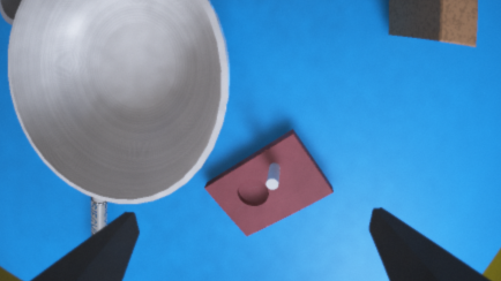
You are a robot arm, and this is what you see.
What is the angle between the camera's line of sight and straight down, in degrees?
23
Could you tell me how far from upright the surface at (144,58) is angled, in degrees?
90
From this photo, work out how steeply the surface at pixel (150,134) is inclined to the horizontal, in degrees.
36
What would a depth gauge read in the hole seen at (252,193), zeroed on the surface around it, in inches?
0.2
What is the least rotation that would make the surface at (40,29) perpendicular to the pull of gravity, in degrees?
66
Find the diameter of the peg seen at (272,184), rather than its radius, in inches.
0.3
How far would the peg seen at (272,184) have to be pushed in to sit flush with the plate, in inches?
0.8
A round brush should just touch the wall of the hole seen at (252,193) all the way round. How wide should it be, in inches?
0.8
